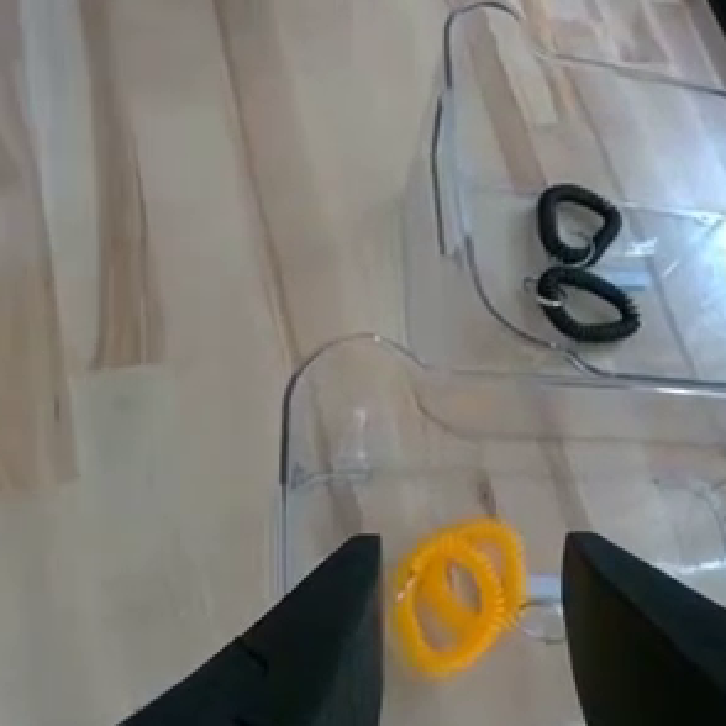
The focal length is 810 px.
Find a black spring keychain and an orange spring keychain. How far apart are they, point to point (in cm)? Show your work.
Black spring keychain: pixel (569, 275), depth ≈ 42.2 cm
Orange spring keychain: pixel (475, 546), depth ≈ 34.7 cm
Difference across the image ≈ 14.3 cm
Depth difference = 42.2 − 34.7 = 7.5 cm
Distance = √(difference across the image² + depth difference²) = √(14.3² + 7.5²) = 16.1 cm
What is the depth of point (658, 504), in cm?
39.9
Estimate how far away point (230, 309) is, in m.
0.37
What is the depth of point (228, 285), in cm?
37.6
